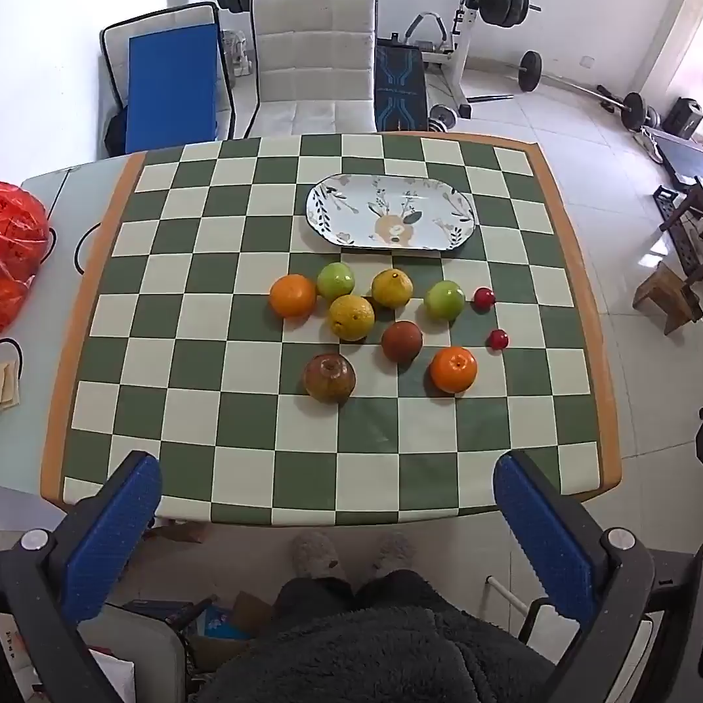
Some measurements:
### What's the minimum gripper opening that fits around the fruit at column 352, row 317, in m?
roughly 0.062m

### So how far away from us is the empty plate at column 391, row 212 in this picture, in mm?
I'd say 636mm.

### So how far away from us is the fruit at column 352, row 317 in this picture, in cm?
51.1cm, roughly.

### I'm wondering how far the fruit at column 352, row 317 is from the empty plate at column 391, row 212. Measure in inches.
9.1in

